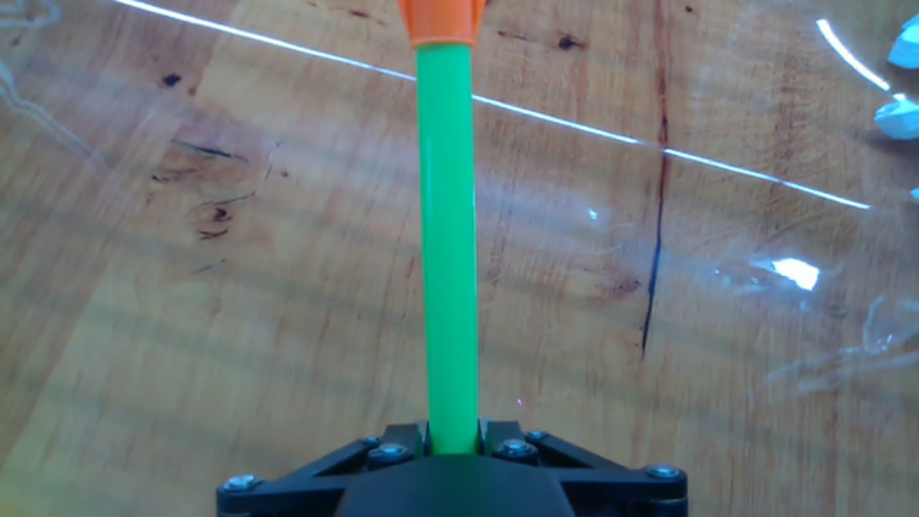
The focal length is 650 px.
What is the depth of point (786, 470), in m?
0.318
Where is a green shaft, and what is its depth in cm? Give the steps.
Pixel: (445, 62)
Endpoints: (422, 249), (474, 248)
Apparent size = √((474 − 422)² + (249 − 248)²) = 52 px
Physical size ≈ 1.1 cm
Depth = focal length × physical size ÷ apparent size = 650 × 1.1 ÷ 52 = 13.8 cm
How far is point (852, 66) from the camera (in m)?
0.415
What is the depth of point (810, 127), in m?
0.396
